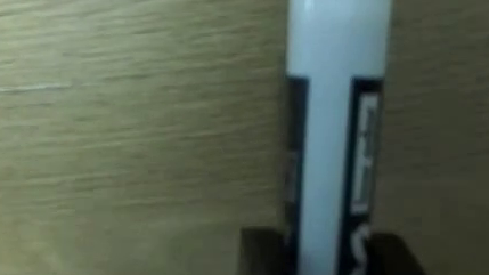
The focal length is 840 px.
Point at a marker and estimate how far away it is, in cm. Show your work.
Position in the image: (337, 9)
Edge pixels: (288, 175), (374, 181)
Apparent span = √((374 − 288)² + (181 − 175)²) = 86 px
Real span ≈ 1.6 cm
Distance from the camera = focal length × real span ÷ apparent span = 840 × 1.6 ÷ 86 = 15.6 cm
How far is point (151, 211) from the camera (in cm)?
25.5
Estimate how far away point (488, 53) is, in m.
0.24
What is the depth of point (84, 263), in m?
0.26
